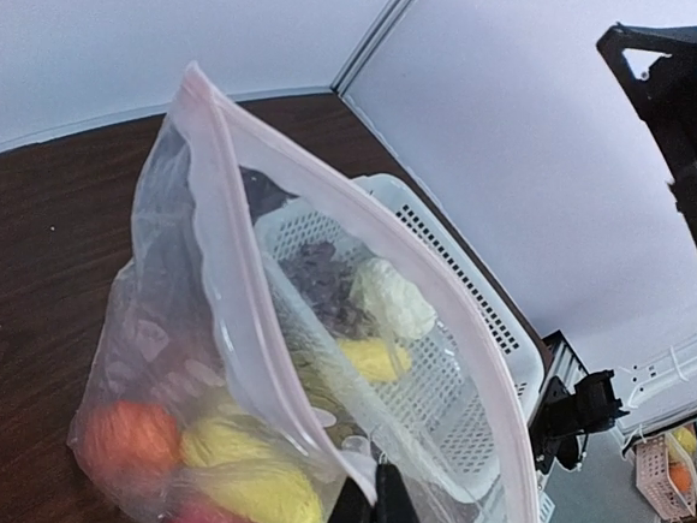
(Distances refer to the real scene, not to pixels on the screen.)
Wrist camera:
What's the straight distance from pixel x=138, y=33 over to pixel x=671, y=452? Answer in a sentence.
A straight line from pixel x=138, y=33 to pixel x=671, y=452 would be 120.1 centimeters long.

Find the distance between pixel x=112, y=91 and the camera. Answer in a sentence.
Measured from the camera, pixel x=112, y=91 is 45.5 centimeters away.

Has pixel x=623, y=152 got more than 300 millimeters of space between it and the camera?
yes

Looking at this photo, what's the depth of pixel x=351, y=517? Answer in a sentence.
The depth of pixel x=351, y=517 is 6.6 centimeters.

